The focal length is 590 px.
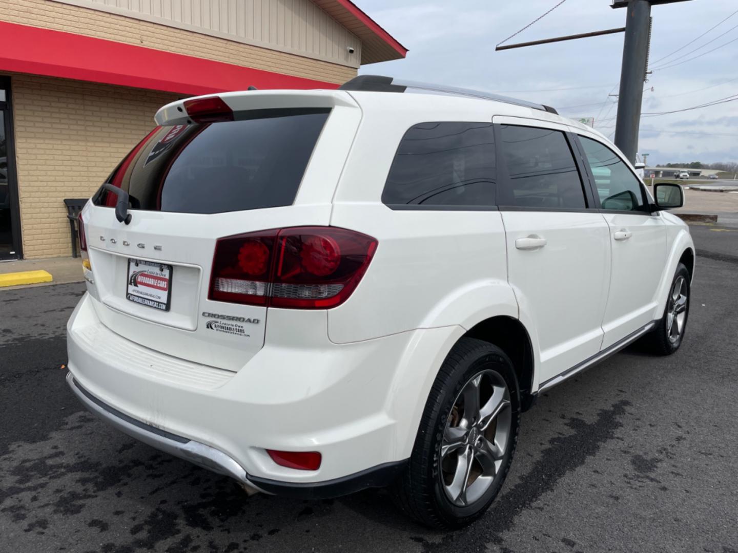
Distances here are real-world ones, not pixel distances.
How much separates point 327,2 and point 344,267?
11872 mm

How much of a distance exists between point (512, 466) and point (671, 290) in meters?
2.48

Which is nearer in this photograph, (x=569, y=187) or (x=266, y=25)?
(x=569, y=187)

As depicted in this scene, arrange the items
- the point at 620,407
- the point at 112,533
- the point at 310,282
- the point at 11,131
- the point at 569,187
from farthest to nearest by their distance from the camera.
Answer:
the point at 11,131 > the point at 620,407 > the point at 569,187 > the point at 112,533 > the point at 310,282

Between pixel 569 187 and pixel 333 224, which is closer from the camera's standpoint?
pixel 333 224

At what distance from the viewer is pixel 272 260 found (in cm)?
197

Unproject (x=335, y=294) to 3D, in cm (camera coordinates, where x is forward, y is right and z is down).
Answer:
(196, -11, 6)

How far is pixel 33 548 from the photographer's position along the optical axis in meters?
2.38

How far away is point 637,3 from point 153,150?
38.8 feet

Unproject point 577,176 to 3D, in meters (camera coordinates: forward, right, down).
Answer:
(3.43, 1.20, -0.58)

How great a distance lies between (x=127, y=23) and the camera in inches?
396

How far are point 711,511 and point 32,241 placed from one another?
10069 mm

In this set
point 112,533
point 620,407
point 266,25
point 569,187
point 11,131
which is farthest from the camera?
point 266,25

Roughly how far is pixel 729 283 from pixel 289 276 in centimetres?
876

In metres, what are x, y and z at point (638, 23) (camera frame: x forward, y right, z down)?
(11.70, 5.31, -4.98)

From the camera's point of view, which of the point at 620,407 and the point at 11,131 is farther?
the point at 11,131

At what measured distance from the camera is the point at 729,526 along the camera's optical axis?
261cm

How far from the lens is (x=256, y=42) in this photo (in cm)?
1195

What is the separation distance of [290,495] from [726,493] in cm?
220

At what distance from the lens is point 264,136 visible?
232cm

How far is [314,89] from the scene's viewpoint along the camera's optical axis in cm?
223

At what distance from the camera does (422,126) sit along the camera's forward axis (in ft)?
7.96

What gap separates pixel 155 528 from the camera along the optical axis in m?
2.53
